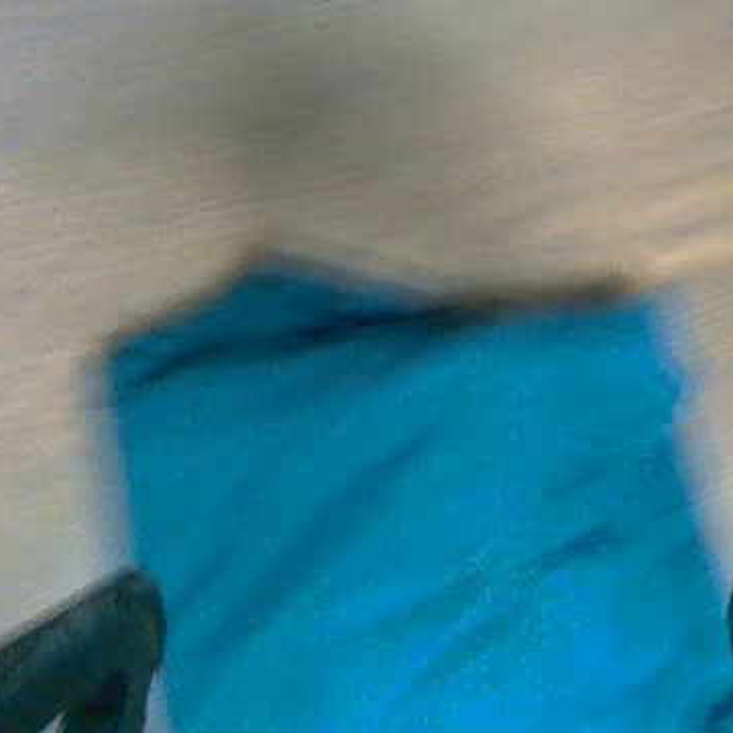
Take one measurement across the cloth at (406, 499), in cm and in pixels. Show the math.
True size ≈ 25.1 cm
Edges: (130, 499), (686, 501)
Apparent size = √((686 − 130)² + (501 − 499)²) = 556 px
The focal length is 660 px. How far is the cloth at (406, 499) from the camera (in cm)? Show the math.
Depth = focal length × true size ÷ apparent size = 660 × 25.1 ÷ 556 = 29.8 cm
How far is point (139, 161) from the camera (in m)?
0.28
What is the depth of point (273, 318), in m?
0.29
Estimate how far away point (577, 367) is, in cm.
31.3
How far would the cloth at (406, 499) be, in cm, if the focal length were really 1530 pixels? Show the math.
Depth = focal length × true size ÷ apparent size = 1530 × 25.1 ÷ 556 = 69.1 cm
